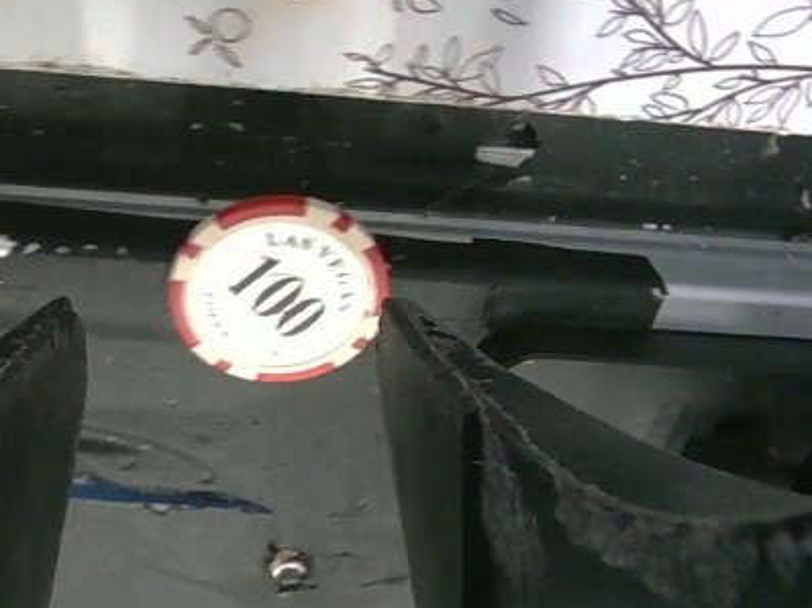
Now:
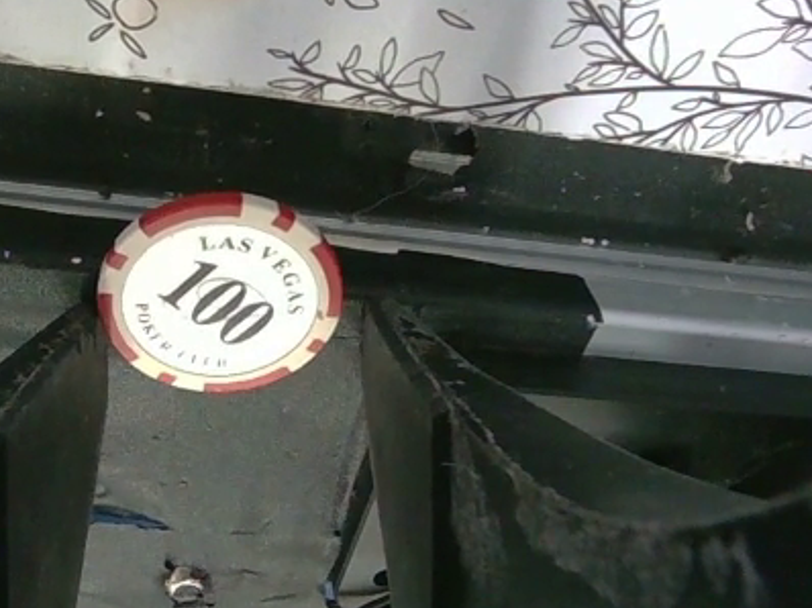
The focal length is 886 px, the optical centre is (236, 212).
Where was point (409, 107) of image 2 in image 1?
[472, 98]
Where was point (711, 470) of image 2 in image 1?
[787, 436]
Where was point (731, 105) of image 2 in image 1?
[770, 81]
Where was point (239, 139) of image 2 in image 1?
[321, 143]
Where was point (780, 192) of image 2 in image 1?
out of view
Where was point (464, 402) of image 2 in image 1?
on the gripper
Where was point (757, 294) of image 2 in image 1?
out of view
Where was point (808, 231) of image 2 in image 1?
out of view
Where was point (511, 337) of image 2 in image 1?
[582, 313]
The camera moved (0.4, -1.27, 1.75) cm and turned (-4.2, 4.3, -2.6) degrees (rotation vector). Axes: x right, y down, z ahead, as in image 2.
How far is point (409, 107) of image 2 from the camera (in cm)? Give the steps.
Same point in image 1: (472, 98)
Lens distortion: small
With the camera's turn undone = (472, 98) rotated by (4.2, -4.3, 2.6) degrees = (411, 43)
Shift in y = 43 - 107 = -64 px
Pixels from centre = 43 - 212 = -169 px
Depth = (focal length · move down - pixels from centre · move ahead) / shift = (886 · (-1.27) - (-169) · 1.75) / (-64) = (-1125.22 - (-295.75)) / (-64) = -829.47 / (-64) = 13.0 cm
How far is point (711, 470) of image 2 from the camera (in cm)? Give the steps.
Same point in image 1: (787, 436)
Lens distortion: small
With the camera's turn undone = (787, 436) rotated by (4.2, -4.3, 2.6) degrees = (682, 382)
Shift in y = 382 - 470 = -88 px
Pixels from centre = 382 - 212 = 170 px
Depth = (focal length · move down - pixels from centre · move ahead) / shift = (886 · (-1.27) - 170 · 1.75) / (-88) = (-1125.22 - 297.5) / (-88) = -1422.72 / (-88) = 16.2 cm
